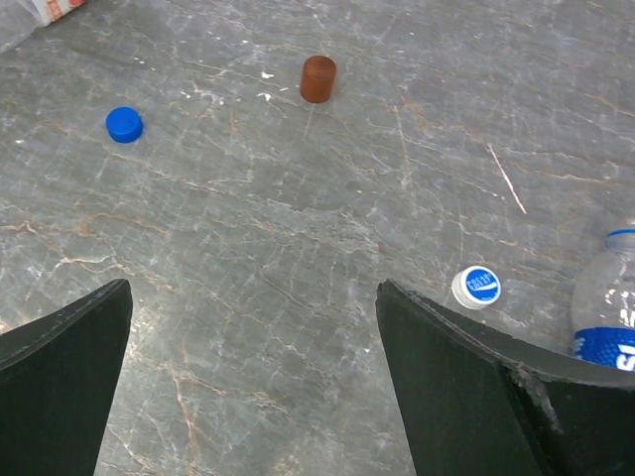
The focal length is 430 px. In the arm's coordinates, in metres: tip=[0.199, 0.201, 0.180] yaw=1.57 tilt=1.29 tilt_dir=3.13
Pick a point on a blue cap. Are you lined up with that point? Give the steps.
Blue cap: at (124, 123)
Spot straight below the gripper: (253, 355)
Offset right in the picture ≈ -0.109 m
Offset up in the picture ≈ 0.189 m
Picture right, in the arm's axes = (cos(yaw), sin(yaw)) = (cos(1.57), sin(1.57)) = (0.001, 1.000)
Picture up, in the arm's axes = (-sin(yaw), cos(yaw)) = (-1.000, 0.001)
Move = offset right × picture right + offset up × picture up = -0.109 × (0.001, 1.000) + 0.189 × (-1.000, 0.001) = (-0.189, -0.109) m
Goal = tip + move = (0.199, 0.201) + (-0.189, -0.109) = (0.010, 0.092) m
Distance to move = √((-0.189)² + (-0.109)²) = 0.218 m
Lined up (within 0.02 m)? 0.218 ≥ 0.02, so no
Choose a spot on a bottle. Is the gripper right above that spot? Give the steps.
Bottle: at (626, 295)
Spot straight below the gripper: (253, 355)
Offset right in the picture ≈ 0.245 m
Offset up in the picture ≈ 0.031 m
Picture right, in the arm's axes = (cos(yaw), sin(yaw)) = (cos(1.57), sin(1.57)) = (0.001, 1.000)
Picture up, in the arm's axes = (-sin(yaw), cos(yaw)) = (-1.000, 0.001)
Move = offset right × picture right + offset up × picture up = 0.245 × (0.001, 1.000) + 0.031 × (-1.000, 0.001) = (-0.031, 0.245) m
Goal = tip + move = (0.199, 0.201) + (-0.031, 0.245) = (0.168, 0.446) m
Distance to move = √((-0.031)² + 0.245²) = 0.247 m
Lined up (within 0.02 m)? 0.247 ≥ 0.02, so no
